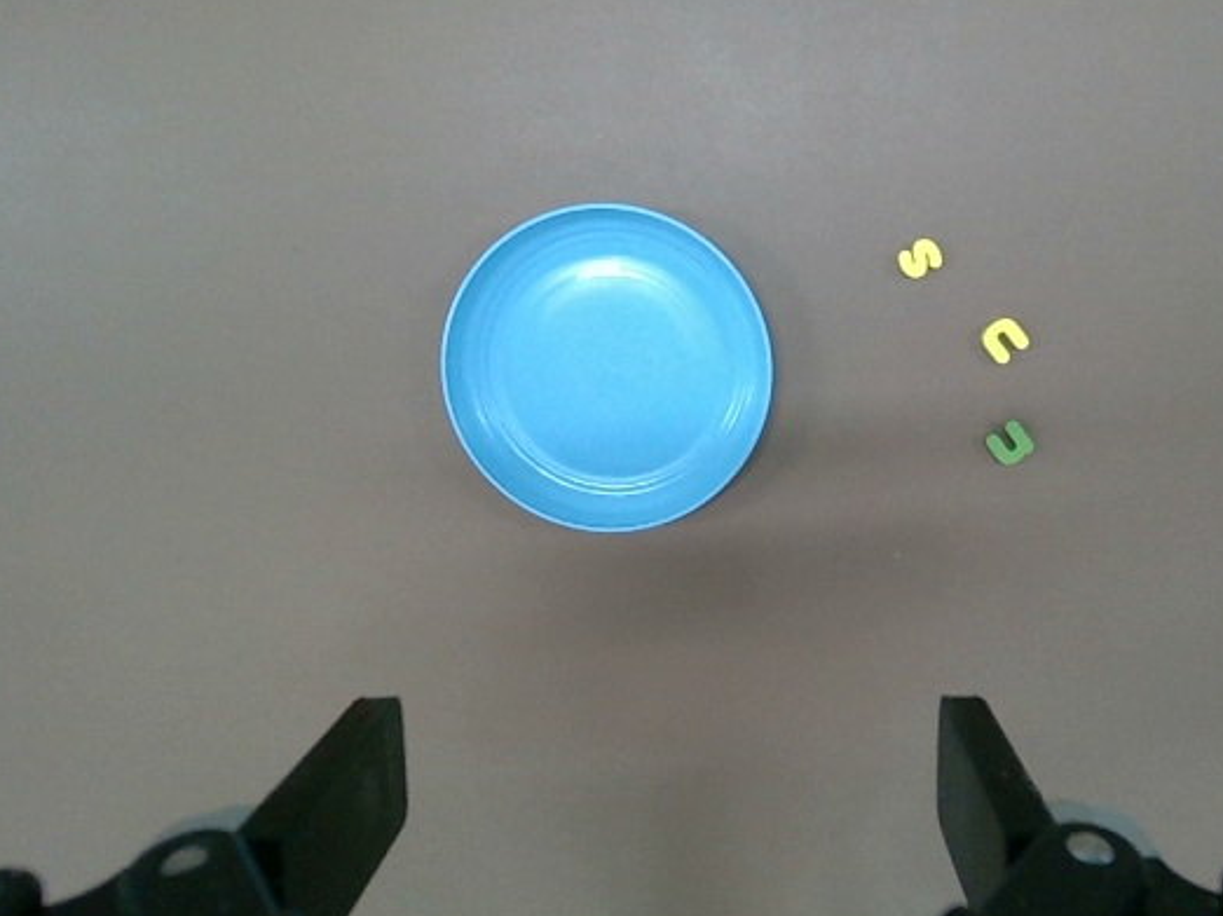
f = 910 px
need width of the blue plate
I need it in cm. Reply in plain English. Somewhere near 19.7cm.
